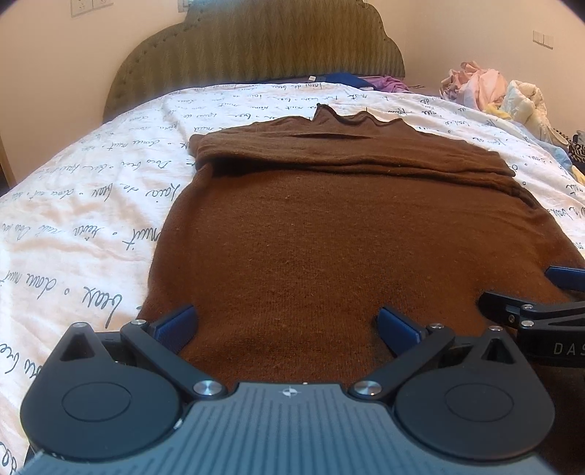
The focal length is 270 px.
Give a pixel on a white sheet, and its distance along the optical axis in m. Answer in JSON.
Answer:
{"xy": [84, 205], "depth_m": 0.226}

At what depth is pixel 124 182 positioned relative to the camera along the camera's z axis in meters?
0.252

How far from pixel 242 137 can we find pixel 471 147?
36.5cm

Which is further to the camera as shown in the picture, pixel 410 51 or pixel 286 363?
pixel 410 51

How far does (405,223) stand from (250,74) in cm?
119.7

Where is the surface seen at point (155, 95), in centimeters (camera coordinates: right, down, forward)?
(-52.3, -58.8, 86.0)

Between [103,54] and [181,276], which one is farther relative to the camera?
[103,54]

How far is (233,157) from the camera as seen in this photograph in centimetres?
25.2

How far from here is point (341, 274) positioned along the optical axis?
6.37 inches

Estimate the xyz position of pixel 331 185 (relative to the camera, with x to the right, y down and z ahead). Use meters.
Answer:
(0.039, -0.055, 0.244)

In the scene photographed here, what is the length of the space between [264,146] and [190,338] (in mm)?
227

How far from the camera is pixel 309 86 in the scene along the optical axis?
560mm

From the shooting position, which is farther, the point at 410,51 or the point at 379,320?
the point at 410,51

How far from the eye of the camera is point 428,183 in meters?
0.260

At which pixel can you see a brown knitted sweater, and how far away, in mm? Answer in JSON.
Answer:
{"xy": [329, 234], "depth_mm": 192}

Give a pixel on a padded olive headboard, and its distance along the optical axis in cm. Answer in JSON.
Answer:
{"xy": [256, 51], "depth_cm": 102.5}

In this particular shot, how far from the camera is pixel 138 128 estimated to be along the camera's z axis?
1.286ft

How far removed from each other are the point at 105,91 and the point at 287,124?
870 millimetres

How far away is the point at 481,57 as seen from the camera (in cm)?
121.5

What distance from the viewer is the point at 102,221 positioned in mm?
207
